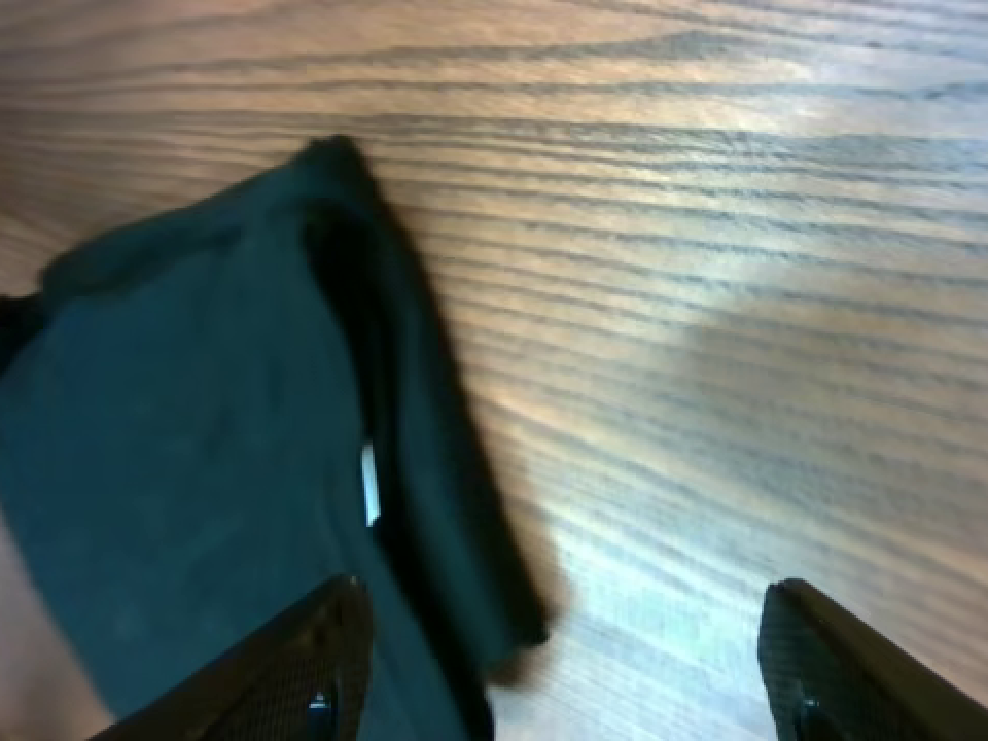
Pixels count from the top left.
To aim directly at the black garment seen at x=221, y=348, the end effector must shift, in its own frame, down.
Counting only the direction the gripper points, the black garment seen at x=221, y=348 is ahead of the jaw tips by 148 millimeters.
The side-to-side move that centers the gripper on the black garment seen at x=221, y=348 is 124 millimeters to the left.
